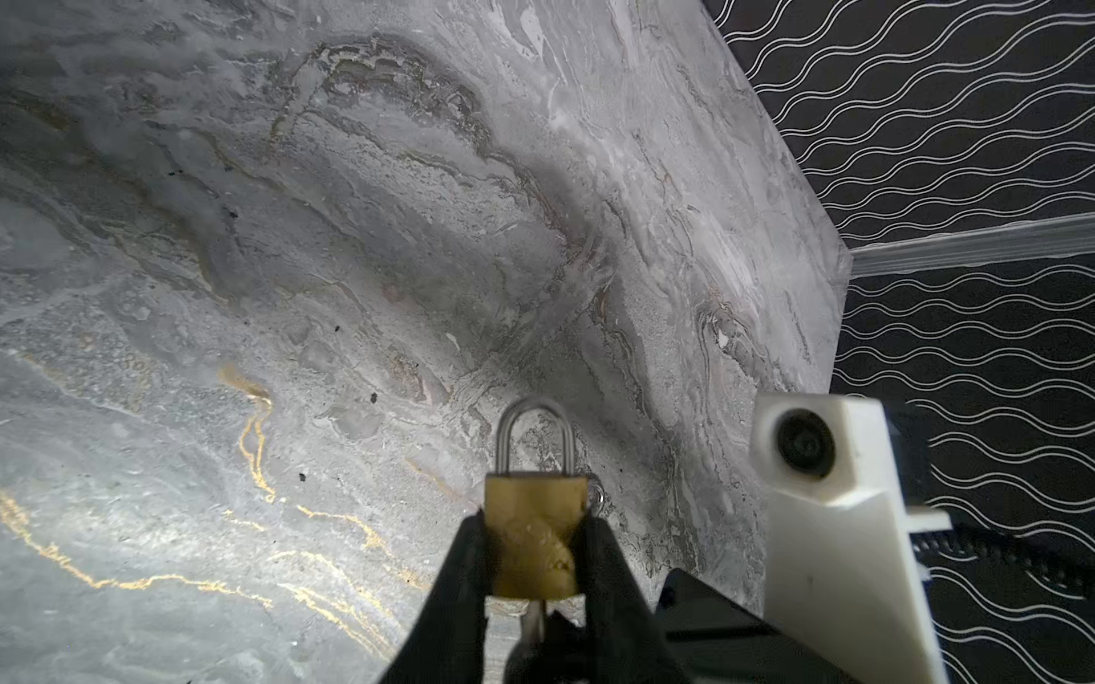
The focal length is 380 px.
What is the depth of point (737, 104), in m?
0.482
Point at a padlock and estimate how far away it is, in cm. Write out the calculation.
Pixel: (534, 504)
Opposite edges: (485, 495), (587, 500)
Apparent size = √((587 - 485)² + (500 - 495)²) = 102 px
Real size ≈ 2.4 cm
Distance = focal length × real size / apparent size = 380 × 2.4 / 102 = 8.9 cm
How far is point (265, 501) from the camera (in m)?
0.209
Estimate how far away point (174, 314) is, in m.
0.191
